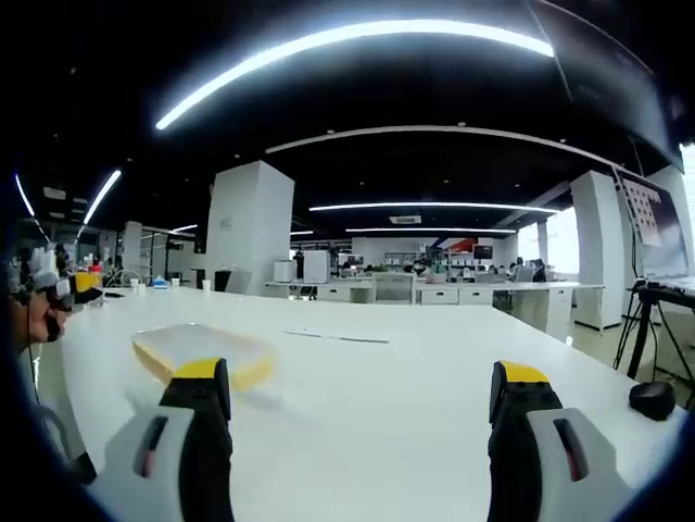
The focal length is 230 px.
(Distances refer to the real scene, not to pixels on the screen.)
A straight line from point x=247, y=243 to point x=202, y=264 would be 1.7m long.
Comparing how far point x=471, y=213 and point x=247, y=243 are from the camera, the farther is point x=471, y=213.
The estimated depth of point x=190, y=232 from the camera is 4.3m.
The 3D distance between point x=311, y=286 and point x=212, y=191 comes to 2.7m.
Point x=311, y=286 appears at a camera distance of 2.8m.
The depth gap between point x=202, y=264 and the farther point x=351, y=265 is 1.6m.
